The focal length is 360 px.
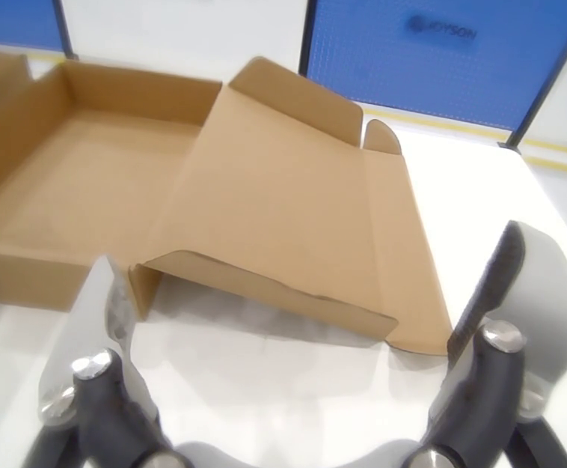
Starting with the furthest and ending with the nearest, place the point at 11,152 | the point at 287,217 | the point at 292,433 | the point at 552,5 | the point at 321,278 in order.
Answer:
the point at 552,5 → the point at 11,152 → the point at 287,217 → the point at 321,278 → the point at 292,433

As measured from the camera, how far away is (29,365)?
266mm

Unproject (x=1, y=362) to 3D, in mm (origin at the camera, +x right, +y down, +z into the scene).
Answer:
(-206, 93, 265)

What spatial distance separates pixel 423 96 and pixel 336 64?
0.607 m

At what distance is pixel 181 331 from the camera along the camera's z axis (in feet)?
0.967

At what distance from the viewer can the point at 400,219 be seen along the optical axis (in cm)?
41.6

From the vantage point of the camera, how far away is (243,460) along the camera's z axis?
0.234 meters

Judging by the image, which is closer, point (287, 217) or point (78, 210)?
point (287, 217)

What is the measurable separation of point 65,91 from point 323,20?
193.6 centimetres

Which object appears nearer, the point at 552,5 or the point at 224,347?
the point at 224,347

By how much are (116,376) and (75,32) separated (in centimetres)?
281.0

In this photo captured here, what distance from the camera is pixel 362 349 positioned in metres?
0.298

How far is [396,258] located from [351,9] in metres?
2.078

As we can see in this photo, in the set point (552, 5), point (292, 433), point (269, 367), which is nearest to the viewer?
point (292, 433)

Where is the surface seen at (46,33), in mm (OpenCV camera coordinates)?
(-1497, -1259, 2287)

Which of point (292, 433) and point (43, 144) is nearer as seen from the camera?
point (292, 433)

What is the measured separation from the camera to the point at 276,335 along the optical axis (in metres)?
0.300

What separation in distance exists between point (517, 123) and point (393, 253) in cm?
260.4

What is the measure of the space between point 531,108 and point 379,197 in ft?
8.245

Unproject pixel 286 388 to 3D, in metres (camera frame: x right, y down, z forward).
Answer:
(0.001, 0.117, 0.270)

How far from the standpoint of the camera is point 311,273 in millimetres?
310

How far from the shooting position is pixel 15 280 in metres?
0.274

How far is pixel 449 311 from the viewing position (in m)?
0.335
